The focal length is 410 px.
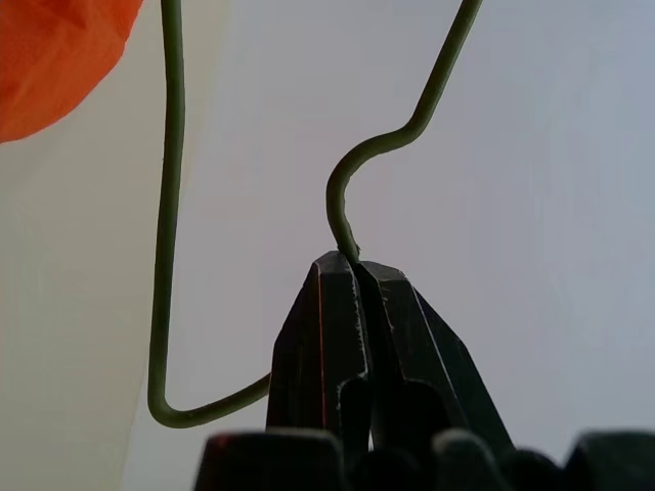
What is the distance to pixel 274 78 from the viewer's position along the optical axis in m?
0.653

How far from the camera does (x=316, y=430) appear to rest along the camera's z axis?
58 mm

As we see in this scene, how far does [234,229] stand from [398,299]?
578 mm

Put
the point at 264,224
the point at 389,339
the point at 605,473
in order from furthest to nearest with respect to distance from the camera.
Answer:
the point at 264,224 → the point at 389,339 → the point at 605,473

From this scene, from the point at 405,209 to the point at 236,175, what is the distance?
269 mm

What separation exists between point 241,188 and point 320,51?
0.862ft

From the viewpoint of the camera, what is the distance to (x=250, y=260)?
628 millimetres

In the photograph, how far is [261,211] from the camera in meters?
0.634

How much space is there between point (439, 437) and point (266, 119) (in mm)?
643

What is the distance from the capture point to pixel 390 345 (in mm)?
64

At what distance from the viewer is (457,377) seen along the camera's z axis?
0.062 m

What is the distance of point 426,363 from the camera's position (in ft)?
0.204

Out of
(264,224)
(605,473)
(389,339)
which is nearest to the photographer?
(605,473)

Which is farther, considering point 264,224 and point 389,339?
point 264,224

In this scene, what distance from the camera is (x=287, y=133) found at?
0.646m

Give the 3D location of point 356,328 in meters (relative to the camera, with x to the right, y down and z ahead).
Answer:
(0.006, 0.014, 0.066)

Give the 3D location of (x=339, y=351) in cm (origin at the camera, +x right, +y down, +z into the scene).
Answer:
(0.3, 1.6, 6.2)

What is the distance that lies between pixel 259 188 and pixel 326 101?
0.589 feet

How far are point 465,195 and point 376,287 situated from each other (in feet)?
1.903

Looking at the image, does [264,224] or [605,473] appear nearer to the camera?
[605,473]

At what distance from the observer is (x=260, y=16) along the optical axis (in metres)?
0.659

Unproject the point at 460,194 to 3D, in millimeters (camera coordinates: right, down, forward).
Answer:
(210, -76, 609)

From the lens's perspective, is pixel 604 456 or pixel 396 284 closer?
pixel 604 456
